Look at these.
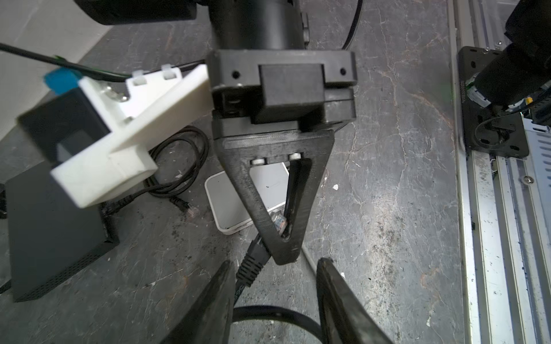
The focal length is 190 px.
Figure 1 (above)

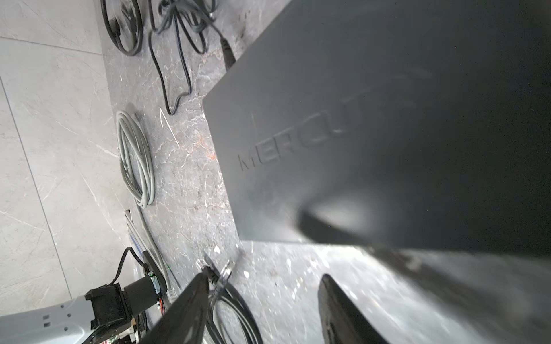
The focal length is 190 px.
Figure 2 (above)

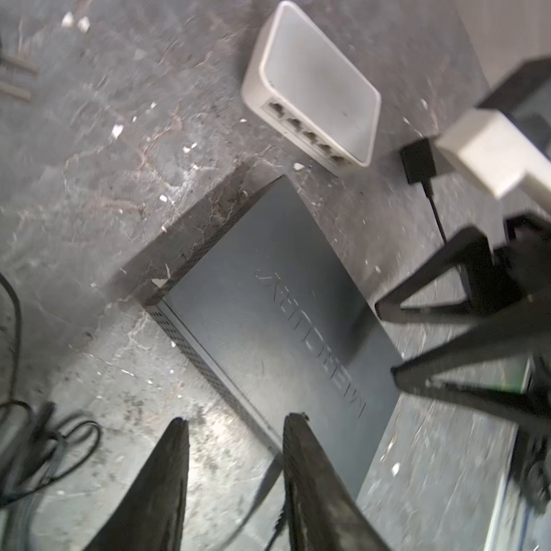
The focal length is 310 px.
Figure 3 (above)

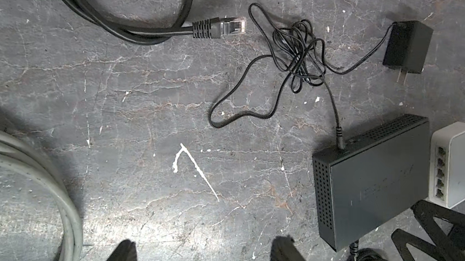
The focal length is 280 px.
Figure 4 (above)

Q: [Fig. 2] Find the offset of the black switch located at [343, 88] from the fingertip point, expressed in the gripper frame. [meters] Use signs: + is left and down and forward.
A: -0.031, -0.081, 0.017
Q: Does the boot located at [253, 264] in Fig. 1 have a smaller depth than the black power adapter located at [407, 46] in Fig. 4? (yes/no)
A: Yes
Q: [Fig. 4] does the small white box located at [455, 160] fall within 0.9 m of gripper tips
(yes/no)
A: Yes
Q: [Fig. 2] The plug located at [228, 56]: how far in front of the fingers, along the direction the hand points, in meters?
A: 0.093
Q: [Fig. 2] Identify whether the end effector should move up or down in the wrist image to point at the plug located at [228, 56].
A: up
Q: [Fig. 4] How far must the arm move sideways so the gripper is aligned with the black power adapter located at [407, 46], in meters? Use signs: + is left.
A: -0.226
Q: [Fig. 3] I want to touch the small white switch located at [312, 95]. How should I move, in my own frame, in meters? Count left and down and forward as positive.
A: -0.053, -0.088, 0.166
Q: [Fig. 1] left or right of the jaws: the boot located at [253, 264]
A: left
